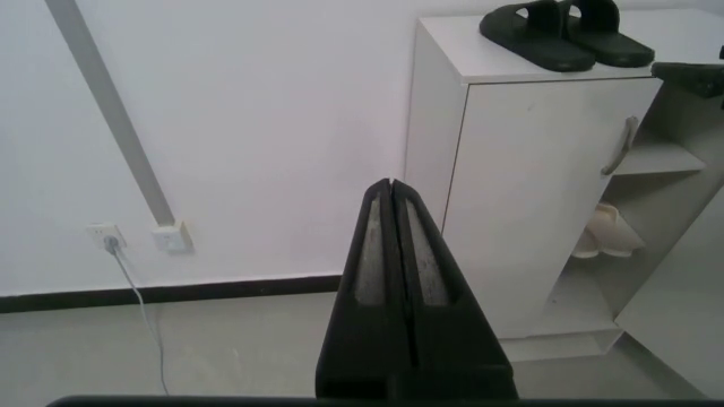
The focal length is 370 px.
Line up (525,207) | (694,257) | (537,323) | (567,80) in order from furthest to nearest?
1. (537,323)
2. (694,257)
3. (525,207)
4. (567,80)

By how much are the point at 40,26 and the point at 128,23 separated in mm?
138

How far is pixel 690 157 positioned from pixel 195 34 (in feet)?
2.938

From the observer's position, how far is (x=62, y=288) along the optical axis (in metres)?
1.018

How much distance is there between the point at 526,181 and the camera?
0.525 metres

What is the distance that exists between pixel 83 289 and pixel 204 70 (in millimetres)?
772

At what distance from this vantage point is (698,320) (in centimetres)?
70.2

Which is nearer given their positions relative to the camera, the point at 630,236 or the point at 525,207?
the point at 525,207

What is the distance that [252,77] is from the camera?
679mm

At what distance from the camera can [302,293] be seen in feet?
3.571

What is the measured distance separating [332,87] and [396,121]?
0.148 metres

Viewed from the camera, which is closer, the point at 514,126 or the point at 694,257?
the point at 514,126

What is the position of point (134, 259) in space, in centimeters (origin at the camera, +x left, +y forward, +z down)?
(58.7, 96.0, 13.5)

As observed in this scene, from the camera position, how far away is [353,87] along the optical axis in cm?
70.6

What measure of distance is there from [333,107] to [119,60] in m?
0.381

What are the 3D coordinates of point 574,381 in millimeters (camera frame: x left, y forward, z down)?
(-529, 912, 431)

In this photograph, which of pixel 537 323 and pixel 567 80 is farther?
pixel 537 323

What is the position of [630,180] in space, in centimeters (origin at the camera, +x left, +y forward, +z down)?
(-58.8, 80.3, -5.9)

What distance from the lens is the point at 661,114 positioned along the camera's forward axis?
28.66 inches

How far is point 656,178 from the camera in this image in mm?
744

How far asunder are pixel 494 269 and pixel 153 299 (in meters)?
0.932

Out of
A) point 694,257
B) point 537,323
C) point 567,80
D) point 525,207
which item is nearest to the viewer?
point 567,80

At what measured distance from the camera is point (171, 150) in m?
0.762
